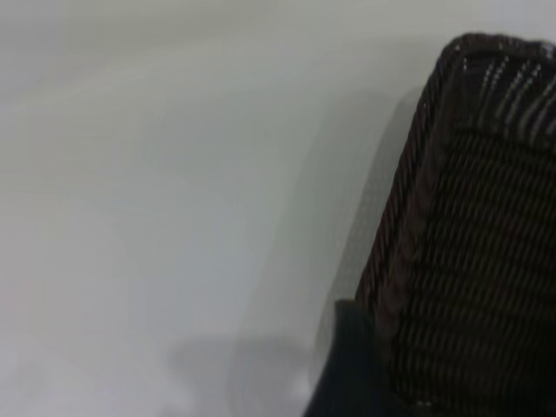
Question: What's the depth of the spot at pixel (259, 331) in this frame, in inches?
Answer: Its depth is about 16.8 in.

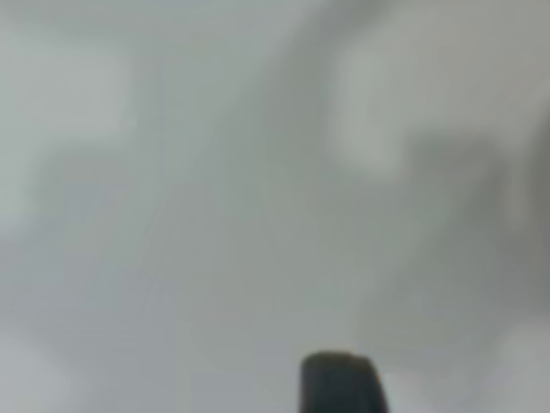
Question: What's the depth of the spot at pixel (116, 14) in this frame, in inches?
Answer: Its depth is about 12.0 in.

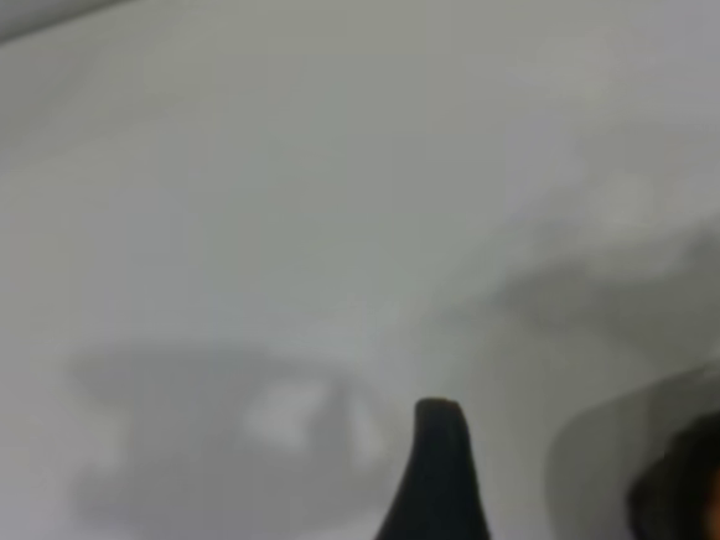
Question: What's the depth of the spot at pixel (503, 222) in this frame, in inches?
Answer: Its depth is about 17.7 in.

